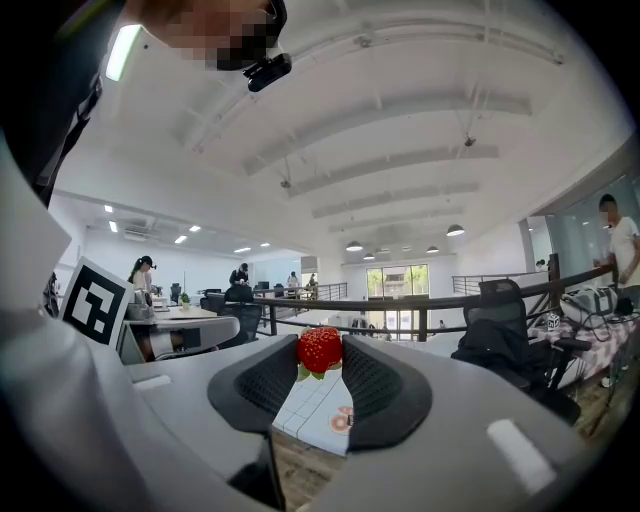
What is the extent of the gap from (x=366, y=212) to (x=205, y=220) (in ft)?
15.73

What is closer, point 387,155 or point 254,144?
point 254,144

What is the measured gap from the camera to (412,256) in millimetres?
5942

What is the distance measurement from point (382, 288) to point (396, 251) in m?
1.77

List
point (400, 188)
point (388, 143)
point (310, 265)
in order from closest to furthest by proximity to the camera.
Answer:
point (388, 143) → point (400, 188) → point (310, 265)

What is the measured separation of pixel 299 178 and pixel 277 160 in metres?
1.07

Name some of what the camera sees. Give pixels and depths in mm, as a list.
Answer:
- strawberry (320, 348): 98 mm

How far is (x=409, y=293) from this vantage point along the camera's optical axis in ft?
19.69

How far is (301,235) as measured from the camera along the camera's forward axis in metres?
4.93

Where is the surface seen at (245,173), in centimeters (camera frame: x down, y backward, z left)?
(-186.4, -284.6, 164.8)

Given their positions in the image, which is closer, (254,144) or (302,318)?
(254,144)

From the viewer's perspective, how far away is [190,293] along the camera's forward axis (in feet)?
17.00

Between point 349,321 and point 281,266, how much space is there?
4379mm

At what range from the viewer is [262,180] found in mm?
3193

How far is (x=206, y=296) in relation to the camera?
2.19 meters

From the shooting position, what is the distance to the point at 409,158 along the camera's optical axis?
2735 millimetres

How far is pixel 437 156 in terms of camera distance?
2462 millimetres

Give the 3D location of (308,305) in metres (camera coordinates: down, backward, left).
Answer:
(0.419, -1.307, 0.110)
